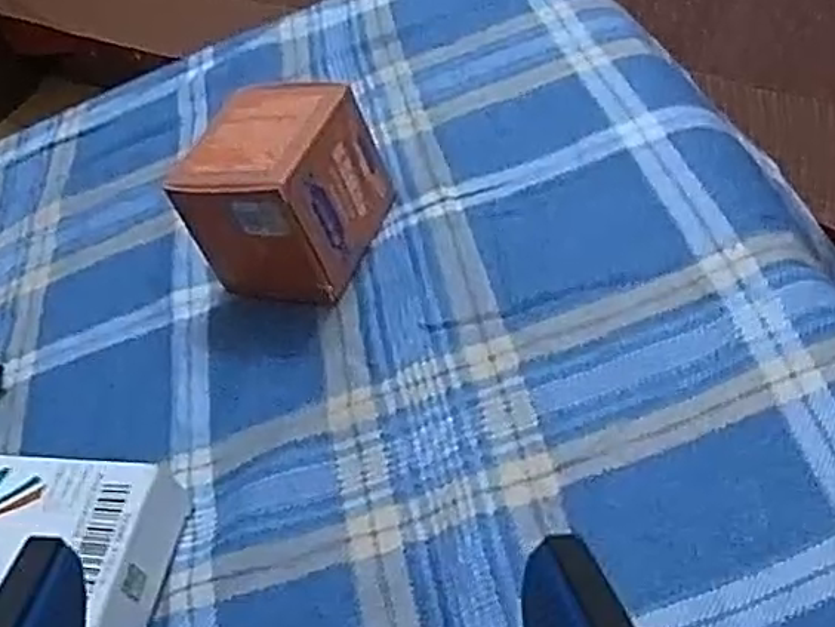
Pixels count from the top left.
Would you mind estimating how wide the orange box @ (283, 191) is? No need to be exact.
It's about 60mm across.

